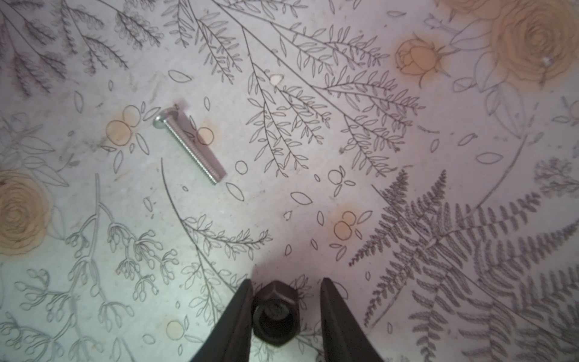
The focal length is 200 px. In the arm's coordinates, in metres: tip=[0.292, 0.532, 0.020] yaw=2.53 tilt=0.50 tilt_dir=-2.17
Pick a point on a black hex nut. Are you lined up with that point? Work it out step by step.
Black hex nut: pixel (276, 303)
Where the gripper would land: (287, 293)
Gap right in the image ~ -0.005 m
Gap up in the image ~ -0.001 m
Image right, in the arm's axes = (cos(yaw), sin(yaw)) = (cos(2.53), sin(2.53)) = (-0.819, 0.574)
Image up, in the arm's axes = (-sin(yaw), cos(yaw)) = (-0.574, -0.819)
Move = gap right * image right + gap up * image up = -0.005 * (-0.819, 0.574) + (-0.001) * (-0.574, -0.819) = (0.005, -0.002) m
New position = tip + move = (0.292, 0.532) + (0.005, -0.002) = (0.297, 0.530) m
Distance to move = sqrt(0.005**2 + (-0.002)**2) = 0.005 m
Lined up (within 0.02 m)? 0.005 < 0.02, so yes
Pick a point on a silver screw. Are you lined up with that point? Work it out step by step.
Silver screw: pixel (166, 119)
Where the gripper would land: (287, 293)
Gap right in the image ~ -0.058 m
Gap up in the image ~ 0.075 m
Image right, in the arm's axes = (cos(yaw), sin(yaw)) = (cos(2.53), sin(2.53)) = (-0.819, 0.574)
Image up, in the arm's axes = (-sin(yaw), cos(yaw)) = (-0.574, -0.819)
Move = gap right * image right + gap up * image up = -0.058 * (-0.819, 0.574) + 0.075 * (-0.574, -0.819) = (0.004, -0.095) m
New position = tip + move = (0.292, 0.532) + (0.004, -0.095) = (0.296, 0.437) m
Distance to move = sqrt(0.004**2 + (-0.095)**2) = 0.095 m
Lined up (within 0.02 m)? 0.095 >= 0.02, so no
